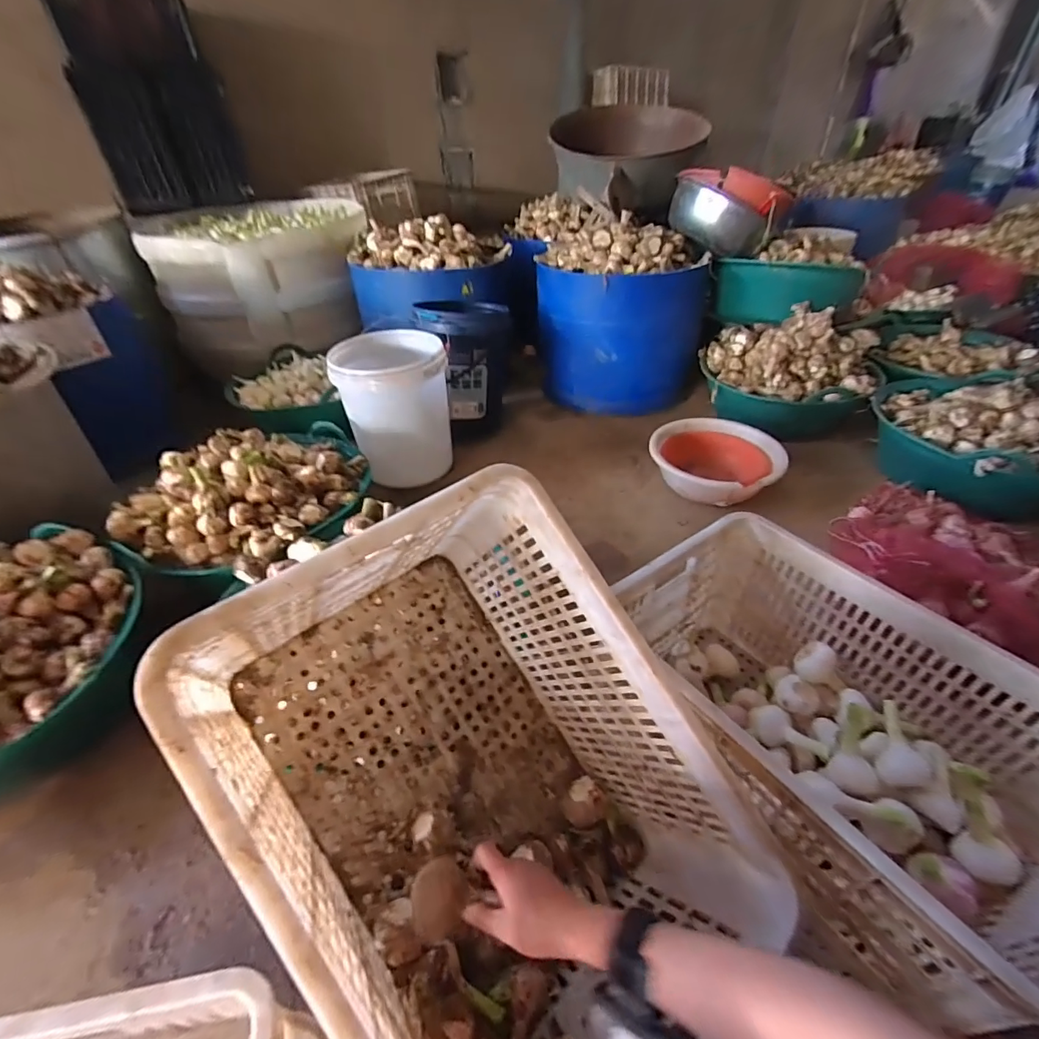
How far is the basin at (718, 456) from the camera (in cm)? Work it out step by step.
Edges: (648, 443), (787, 471)
Real span ≈ 38.0 cm
Apparent span = √((787 − 648)² + (471 − 443)²) = 142 px
Focal length ≈ 480 px
Depth = focal length × real span / apparent span = 480 × 38.0 / 142 = 128.5 cm
